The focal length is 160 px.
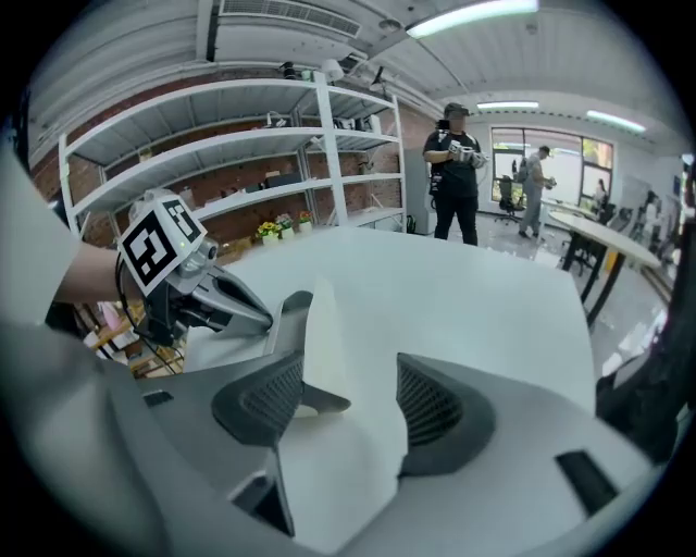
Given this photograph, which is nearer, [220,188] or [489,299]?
[489,299]

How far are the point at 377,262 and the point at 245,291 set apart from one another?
0.254m

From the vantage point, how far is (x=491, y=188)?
3390 millimetres

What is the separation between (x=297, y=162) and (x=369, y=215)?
3.277 feet

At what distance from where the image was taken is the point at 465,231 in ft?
4.869

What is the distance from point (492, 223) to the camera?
314.1 cm

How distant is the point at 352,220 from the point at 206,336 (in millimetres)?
1625

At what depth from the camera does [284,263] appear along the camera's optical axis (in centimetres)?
43.3

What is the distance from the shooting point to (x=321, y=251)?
0.468 m

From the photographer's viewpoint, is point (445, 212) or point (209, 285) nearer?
point (209, 285)

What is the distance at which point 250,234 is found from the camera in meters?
1.535

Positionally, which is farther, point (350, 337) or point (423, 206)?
point (423, 206)

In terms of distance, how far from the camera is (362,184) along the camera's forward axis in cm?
222.9

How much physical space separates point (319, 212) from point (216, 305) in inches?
77.85

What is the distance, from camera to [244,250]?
4.167ft

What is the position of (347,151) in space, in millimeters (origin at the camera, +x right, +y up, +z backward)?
(-46, 1599, -1841)

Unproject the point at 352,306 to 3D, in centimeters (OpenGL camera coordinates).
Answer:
(0.3, -4.6, -23.9)

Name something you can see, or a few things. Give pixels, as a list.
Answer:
- thin cream lid [321,337]
